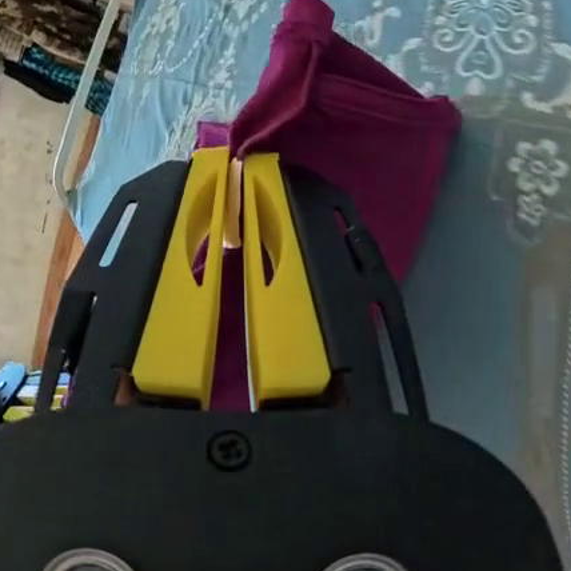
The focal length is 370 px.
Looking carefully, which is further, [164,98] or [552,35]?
[164,98]

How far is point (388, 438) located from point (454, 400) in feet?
0.830

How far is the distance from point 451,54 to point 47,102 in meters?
3.429

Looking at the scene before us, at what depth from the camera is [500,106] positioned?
0.246 meters

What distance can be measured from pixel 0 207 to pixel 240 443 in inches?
149.75

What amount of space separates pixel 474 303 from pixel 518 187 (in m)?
0.089

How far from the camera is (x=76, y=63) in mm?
1897

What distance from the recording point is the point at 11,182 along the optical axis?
270.4 centimetres

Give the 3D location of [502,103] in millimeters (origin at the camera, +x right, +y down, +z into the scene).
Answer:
(176, -127, 245)

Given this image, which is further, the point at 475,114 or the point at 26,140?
the point at 26,140

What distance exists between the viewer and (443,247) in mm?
285

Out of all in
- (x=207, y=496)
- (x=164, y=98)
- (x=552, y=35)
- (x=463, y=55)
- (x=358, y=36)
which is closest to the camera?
(x=207, y=496)

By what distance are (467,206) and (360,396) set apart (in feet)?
0.820

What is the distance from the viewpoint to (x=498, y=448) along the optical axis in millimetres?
248

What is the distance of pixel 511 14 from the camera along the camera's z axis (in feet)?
0.736

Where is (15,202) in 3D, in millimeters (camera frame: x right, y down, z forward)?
(-2487, -615, 2813)

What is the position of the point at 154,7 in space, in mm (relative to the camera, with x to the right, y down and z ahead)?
(-364, -765, 796)

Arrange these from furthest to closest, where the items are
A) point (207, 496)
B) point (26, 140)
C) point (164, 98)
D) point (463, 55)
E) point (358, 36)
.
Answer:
1. point (26, 140)
2. point (164, 98)
3. point (358, 36)
4. point (463, 55)
5. point (207, 496)

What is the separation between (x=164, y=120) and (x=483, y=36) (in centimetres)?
60.9

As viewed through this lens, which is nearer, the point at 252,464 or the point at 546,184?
the point at 252,464

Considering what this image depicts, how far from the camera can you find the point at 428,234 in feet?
0.961

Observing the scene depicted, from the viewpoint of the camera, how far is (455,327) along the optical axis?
0.913 ft

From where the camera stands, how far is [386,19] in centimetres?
31.2
